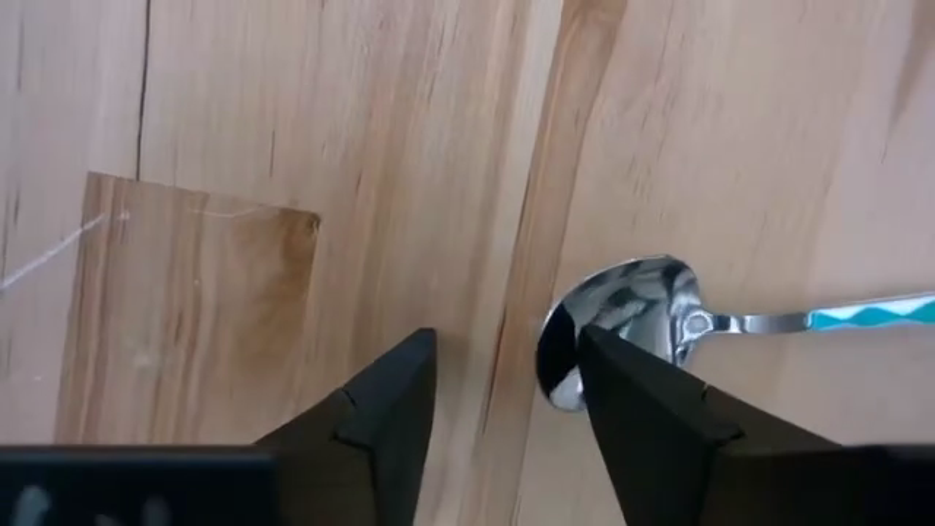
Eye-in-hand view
required lateral move for the light blue patterned handle at x=864, y=310: right
approach-axis distance from the jaw tips to the light blue patterned handle at x=864, y=310 (millimetres): 22
